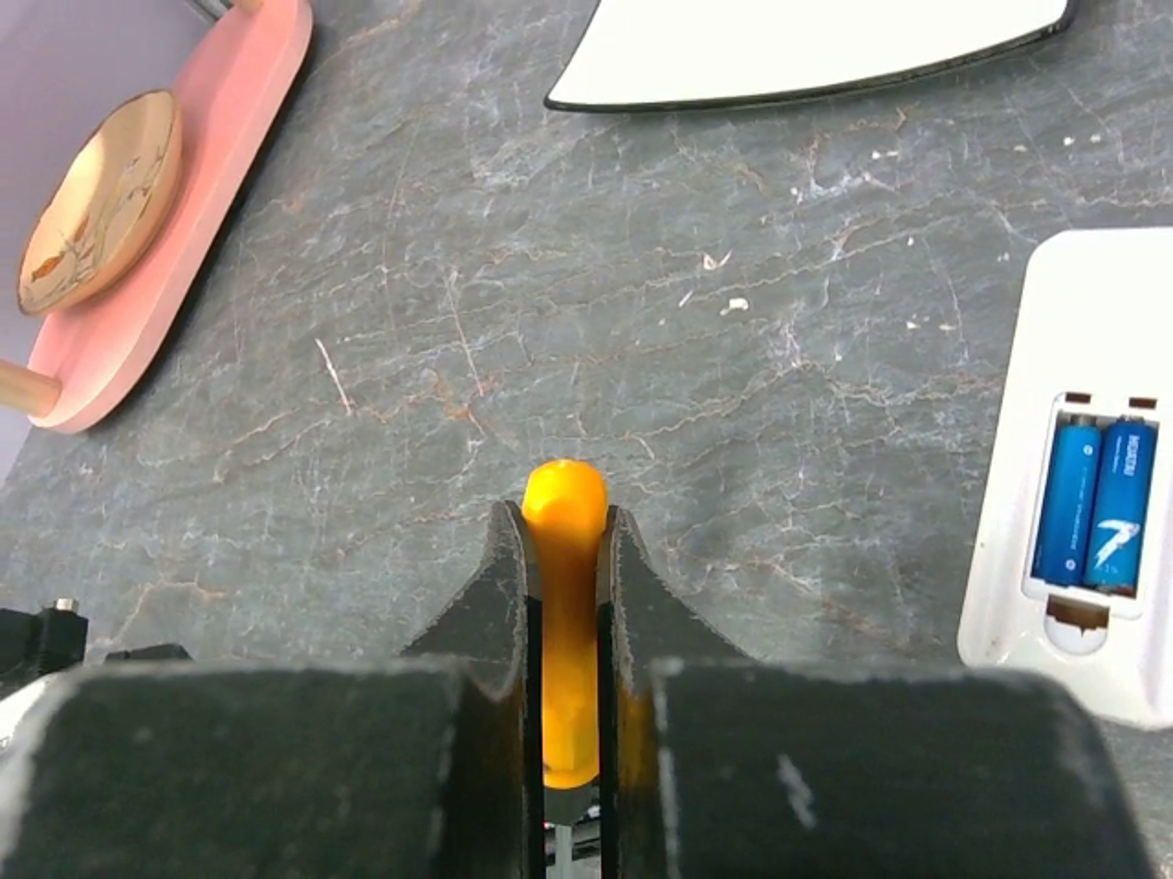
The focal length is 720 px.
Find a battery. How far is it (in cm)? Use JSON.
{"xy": [1129, 440], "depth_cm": 17.7}
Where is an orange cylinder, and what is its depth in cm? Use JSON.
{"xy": [563, 508], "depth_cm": 12.4}
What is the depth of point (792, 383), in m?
0.251
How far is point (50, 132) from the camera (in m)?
0.636
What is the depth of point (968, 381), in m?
0.221
